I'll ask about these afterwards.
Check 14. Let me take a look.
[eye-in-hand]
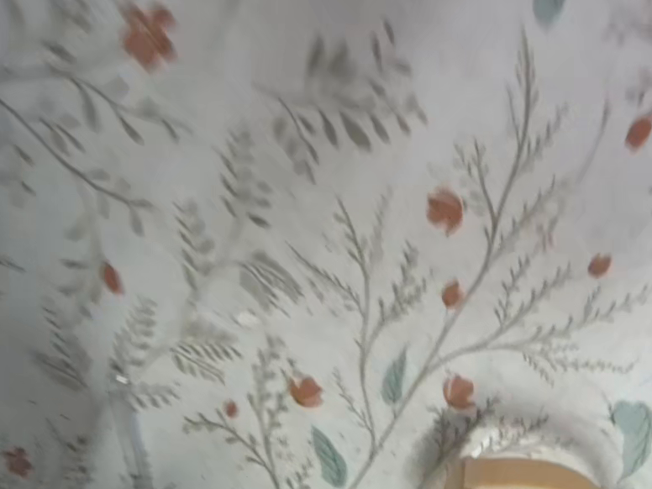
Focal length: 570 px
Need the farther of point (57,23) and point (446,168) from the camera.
The farther one is point (57,23).

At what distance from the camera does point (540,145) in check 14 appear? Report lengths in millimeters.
About 156 millimetres from the camera.

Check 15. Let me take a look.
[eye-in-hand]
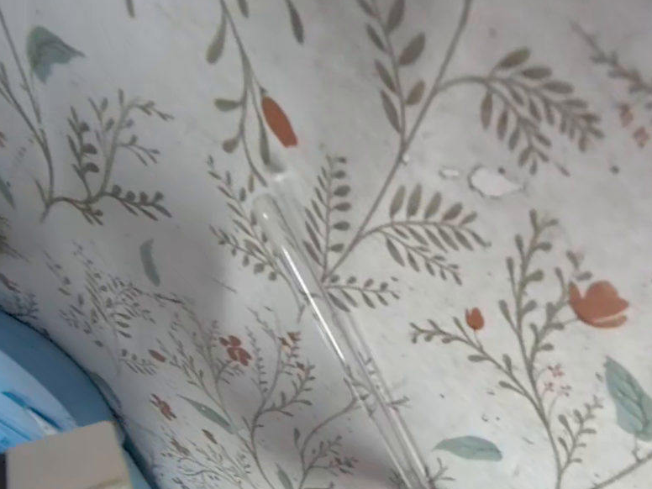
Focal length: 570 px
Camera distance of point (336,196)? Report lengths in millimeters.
Close to 139 millimetres.

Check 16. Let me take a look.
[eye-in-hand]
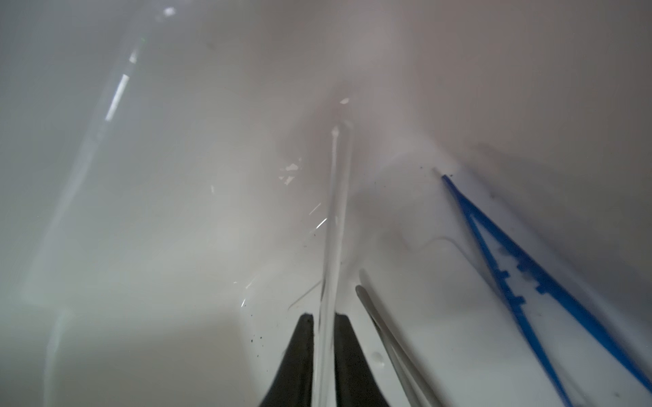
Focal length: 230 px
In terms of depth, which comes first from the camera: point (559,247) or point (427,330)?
point (559,247)

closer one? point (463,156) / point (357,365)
That's point (357,365).

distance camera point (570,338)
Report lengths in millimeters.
89 millimetres.

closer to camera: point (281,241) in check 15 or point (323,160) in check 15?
Point (323,160) in check 15 sits closer.

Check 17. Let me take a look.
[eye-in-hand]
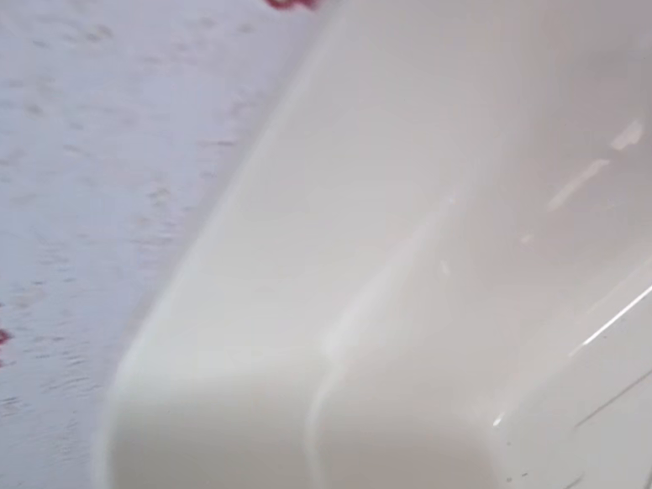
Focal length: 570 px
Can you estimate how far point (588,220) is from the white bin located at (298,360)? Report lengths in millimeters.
Close to 121 millimetres.

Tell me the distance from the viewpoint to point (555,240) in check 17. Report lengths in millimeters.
The depth is 207 millimetres.

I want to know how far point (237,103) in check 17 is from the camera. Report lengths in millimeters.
About 277 millimetres from the camera.

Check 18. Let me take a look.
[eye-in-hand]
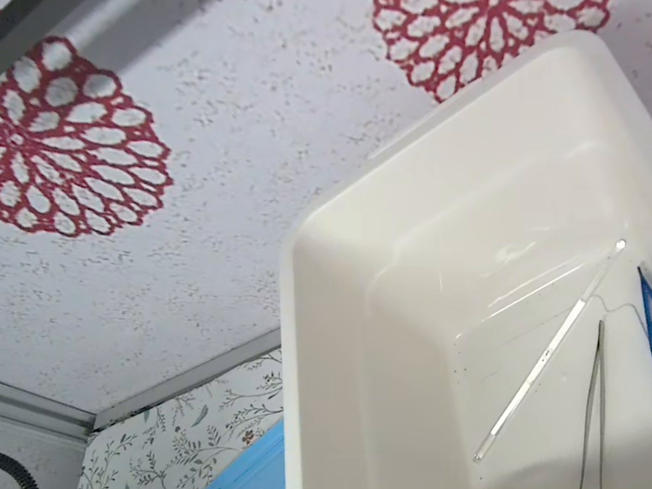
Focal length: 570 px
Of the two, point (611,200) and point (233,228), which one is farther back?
Point (233,228), I'd say.

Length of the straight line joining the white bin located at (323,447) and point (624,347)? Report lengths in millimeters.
My estimate is 224 millimetres.

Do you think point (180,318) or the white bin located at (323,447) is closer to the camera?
The white bin located at (323,447), I think.

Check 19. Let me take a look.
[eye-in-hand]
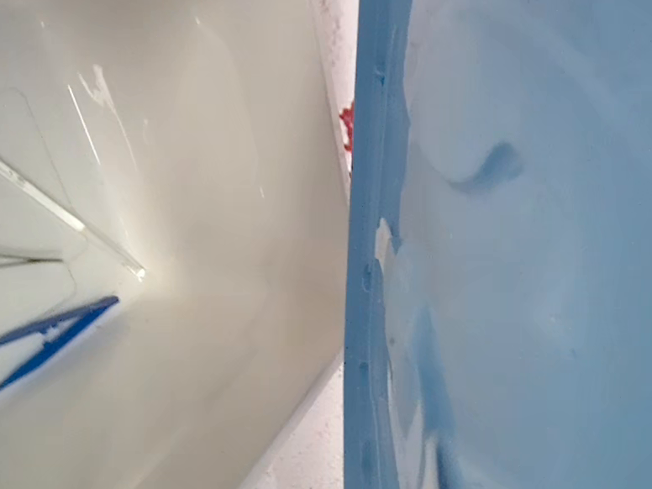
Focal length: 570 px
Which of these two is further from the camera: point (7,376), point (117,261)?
Point (117,261) sits farther back.

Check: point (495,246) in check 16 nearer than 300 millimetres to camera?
yes

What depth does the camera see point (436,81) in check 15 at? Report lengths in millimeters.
Around 105 millimetres.

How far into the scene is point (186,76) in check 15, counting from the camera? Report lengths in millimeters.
I'd estimate 152 millimetres.

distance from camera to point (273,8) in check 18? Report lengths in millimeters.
Somewhere near 426 millimetres.

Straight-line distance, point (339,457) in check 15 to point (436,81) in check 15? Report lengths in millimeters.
It's about 155 millimetres.

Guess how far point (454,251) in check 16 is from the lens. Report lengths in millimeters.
The depth is 114 millimetres.

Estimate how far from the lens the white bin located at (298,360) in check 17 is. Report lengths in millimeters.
About 215 millimetres from the camera.

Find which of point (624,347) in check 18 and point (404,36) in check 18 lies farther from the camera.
Point (404,36) in check 18 is the more distant one.

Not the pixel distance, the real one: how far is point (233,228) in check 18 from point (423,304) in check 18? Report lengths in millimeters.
Approximately 216 millimetres.

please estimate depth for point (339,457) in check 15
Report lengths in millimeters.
218 millimetres from the camera.

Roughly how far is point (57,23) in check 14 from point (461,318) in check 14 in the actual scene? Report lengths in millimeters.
About 154 millimetres, straight-line.

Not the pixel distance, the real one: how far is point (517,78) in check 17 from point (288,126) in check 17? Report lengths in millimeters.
My estimate is 66 millimetres.

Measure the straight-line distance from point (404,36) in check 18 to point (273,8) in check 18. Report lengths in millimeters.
About 88 millimetres, straight-line.

